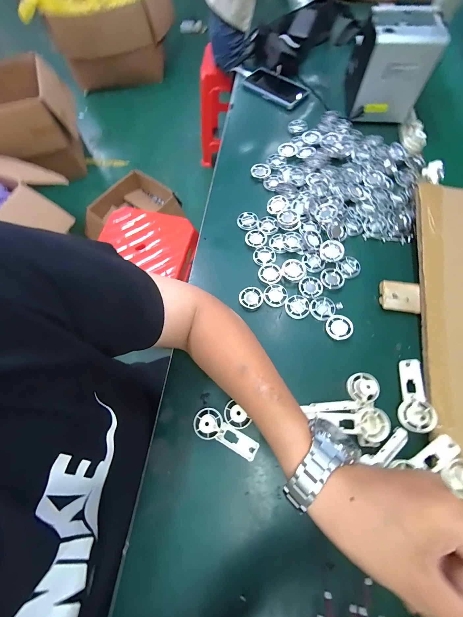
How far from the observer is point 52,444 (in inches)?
7.68

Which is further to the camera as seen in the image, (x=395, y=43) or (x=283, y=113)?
(x=283, y=113)

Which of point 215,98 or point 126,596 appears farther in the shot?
point 215,98

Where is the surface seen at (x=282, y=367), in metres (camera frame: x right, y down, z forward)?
(0.082, 0.096, 0.409)

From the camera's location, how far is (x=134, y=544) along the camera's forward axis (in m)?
0.315

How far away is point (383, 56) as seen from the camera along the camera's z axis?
47.5 cm

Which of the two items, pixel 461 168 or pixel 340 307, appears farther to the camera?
pixel 461 168

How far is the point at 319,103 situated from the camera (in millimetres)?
637

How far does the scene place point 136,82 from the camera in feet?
6.249

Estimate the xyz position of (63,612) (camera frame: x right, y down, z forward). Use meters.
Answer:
(-0.141, 0.254, 0.209)

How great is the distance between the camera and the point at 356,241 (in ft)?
1.515

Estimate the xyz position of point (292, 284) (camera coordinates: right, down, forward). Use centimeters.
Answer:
(10.8, -4.1, 44.2)

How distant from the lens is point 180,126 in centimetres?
159.9

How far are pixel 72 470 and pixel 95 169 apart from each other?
179.0 centimetres

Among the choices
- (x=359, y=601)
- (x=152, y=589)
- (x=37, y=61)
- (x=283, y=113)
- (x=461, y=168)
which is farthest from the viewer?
(x=37, y=61)

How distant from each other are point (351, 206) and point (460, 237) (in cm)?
21.6

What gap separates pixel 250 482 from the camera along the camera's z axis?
0.337 metres

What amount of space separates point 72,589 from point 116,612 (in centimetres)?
12.0

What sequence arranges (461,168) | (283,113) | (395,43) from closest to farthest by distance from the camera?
(395,43), (283,113), (461,168)

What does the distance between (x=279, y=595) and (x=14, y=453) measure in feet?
1.167

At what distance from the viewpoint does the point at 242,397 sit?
26.5cm

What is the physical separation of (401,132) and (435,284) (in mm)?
414

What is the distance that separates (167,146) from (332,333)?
171.4 centimetres
